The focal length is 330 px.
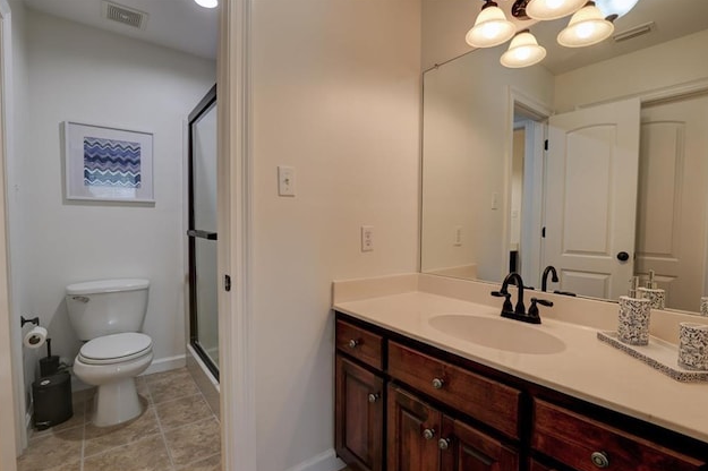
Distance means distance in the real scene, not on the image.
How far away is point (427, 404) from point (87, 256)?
2389 mm

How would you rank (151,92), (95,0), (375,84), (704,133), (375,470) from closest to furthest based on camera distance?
(704,133) < (375,470) < (375,84) < (95,0) < (151,92)

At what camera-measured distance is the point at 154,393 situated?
2253mm

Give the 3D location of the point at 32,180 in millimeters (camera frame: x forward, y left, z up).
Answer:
(2079, 1990, 340)

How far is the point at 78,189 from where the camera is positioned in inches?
87.7

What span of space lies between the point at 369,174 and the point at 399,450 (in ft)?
3.76

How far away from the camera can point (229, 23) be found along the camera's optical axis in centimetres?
123

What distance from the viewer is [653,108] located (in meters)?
1.10

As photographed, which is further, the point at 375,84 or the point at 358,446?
the point at 375,84

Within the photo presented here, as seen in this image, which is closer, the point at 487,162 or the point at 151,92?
the point at 487,162

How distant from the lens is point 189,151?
2579mm

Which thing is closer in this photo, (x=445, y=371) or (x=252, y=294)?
(x=445, y=371)

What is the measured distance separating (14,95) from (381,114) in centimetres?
190

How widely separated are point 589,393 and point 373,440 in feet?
2.83

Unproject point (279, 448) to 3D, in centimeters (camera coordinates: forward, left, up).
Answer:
(139, 31, -89)

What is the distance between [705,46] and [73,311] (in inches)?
126

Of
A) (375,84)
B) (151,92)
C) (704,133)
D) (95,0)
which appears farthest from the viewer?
(151,92)

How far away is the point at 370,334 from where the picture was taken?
131 cm

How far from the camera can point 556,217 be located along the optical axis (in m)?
1.35

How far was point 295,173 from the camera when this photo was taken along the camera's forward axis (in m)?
1.38

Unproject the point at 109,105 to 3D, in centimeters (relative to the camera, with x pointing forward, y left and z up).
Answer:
(232, 169, 90)

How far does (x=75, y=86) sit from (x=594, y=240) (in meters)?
3.05

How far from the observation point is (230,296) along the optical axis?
127 cm
